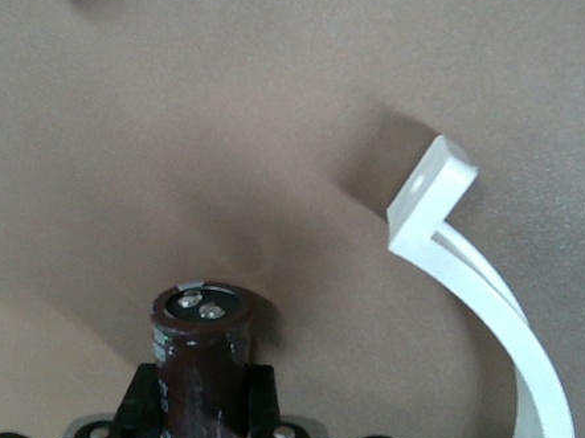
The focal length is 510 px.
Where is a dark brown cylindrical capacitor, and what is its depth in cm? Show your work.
Pixel: (204, 385)
Endpoints: (160, 393), (246, 396)
Size in the image = sqrt((246 - 160)^2 + (396 - 393)^2) = 86 px
Physical size: about 2.4 cm
Distance = focal length * physical size / size in the image = 510 * 2.4 / 86 = 14.2 cm
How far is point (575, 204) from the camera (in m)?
0.132
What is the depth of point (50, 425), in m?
0.197
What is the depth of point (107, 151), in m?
0.155
